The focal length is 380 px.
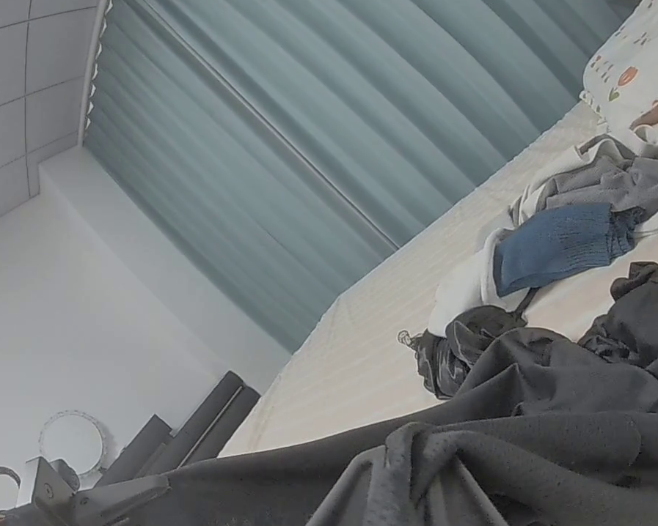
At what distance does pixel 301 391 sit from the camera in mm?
1197

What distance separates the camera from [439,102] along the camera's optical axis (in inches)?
61.95

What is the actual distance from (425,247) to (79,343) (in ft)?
9.20

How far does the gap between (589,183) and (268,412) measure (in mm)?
1243

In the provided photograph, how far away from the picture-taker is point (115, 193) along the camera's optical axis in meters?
3.16

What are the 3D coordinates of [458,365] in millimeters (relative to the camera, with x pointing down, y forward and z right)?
(132, 455, 161)

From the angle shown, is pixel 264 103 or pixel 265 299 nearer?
pixel 264 103

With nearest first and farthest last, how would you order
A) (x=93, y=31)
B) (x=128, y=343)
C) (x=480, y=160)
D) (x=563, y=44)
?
(x=563, y=44), (x=480, y=160), (x=93, y=31), (x=128, y=343)

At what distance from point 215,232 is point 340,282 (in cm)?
105.9

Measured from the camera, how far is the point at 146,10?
2.05 metres

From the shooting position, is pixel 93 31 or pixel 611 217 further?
pixel 93 31

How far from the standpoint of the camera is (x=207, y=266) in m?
3.16

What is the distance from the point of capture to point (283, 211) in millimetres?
2408

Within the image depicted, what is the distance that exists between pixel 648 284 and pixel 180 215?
10.185 ft

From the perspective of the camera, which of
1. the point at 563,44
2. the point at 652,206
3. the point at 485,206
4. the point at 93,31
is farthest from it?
the point at 93,31

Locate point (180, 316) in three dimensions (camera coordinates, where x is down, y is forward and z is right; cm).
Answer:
(42.0, 298.1, -118.5)

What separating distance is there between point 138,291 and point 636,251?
128.59 inches

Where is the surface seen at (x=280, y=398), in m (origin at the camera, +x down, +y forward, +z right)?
(0.490, 1.358, -0.184)

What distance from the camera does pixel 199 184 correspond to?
104.70 inches

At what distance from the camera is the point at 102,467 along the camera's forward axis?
7.885 feet

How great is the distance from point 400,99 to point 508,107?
0.50 m

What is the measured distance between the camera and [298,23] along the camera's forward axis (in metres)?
1.68

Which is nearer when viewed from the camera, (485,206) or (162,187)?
(485,206)
